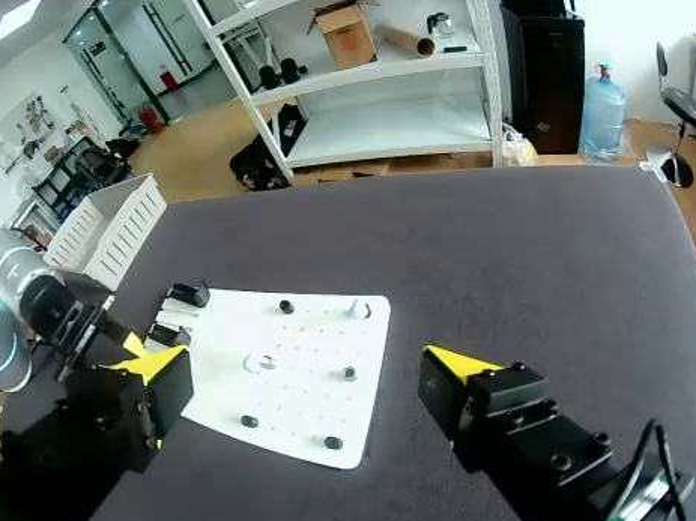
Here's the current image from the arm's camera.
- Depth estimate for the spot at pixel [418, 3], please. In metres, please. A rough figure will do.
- From the viewpoint of this photo, the spot at pixel [418, 3] is 1.14 m away.
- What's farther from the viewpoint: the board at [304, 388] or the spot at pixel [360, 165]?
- For the board at [304, 388] versus the spot at pixel [360, 165], the deeper object is the spot at pixel [360, 165].
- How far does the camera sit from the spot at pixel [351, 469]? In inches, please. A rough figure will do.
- The camera sees the spot at pixel [351, 469] at a depth of 8 in.
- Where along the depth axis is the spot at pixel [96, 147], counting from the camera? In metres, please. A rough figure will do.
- In this image, the depth of the spot at pixel [96, 147] is roughly 2.07 m.
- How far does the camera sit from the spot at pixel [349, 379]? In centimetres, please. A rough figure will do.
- From the lens, the spot at pixel [349, 379] is about 26 cm away.
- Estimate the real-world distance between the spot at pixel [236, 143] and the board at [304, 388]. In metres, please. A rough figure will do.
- The vector from the spot at pixel [236, 143] to the board at [304, 388] has a length of 2.55 m.
